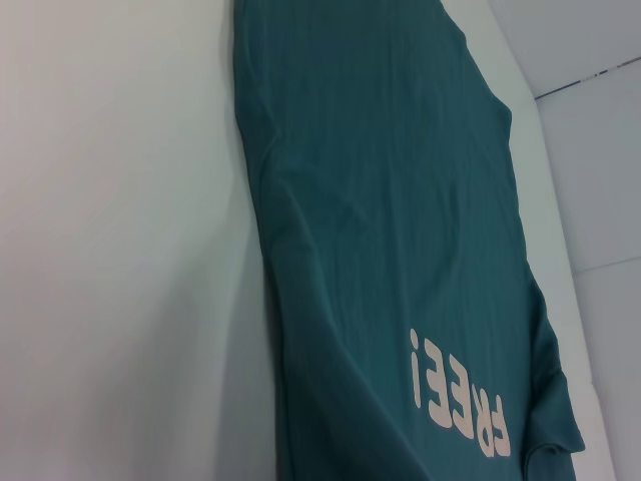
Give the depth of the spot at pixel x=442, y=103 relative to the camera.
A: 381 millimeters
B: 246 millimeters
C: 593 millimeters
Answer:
C
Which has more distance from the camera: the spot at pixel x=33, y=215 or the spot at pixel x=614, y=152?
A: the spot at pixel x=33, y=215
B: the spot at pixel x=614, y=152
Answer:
B
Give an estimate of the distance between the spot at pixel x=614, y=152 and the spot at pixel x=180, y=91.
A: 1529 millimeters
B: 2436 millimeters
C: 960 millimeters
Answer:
C
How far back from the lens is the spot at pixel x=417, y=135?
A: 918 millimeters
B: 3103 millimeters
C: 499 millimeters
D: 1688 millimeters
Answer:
C
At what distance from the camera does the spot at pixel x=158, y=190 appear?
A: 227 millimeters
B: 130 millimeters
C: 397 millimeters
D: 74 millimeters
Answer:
A
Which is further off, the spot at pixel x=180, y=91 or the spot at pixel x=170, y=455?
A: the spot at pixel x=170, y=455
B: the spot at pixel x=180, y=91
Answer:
B
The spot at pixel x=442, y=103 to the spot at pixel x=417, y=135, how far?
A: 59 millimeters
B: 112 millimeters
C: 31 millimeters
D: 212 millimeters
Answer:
B
